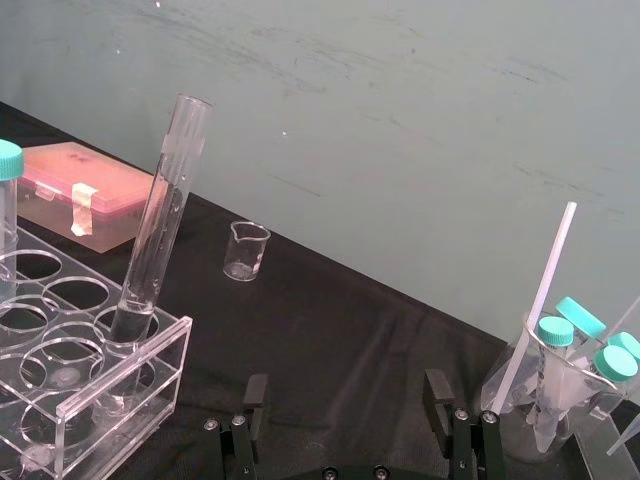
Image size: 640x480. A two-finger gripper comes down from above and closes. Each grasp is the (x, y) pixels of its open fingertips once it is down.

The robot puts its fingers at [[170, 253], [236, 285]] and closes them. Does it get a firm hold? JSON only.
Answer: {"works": false, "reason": "misses"}

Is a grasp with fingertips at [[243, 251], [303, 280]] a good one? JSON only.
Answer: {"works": false, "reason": "finger_hits_object"}

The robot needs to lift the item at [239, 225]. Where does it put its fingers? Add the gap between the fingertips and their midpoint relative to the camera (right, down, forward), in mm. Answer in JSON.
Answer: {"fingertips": [[213, 248], [272, 263]], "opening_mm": 60, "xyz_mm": [-81, 10, 397]}

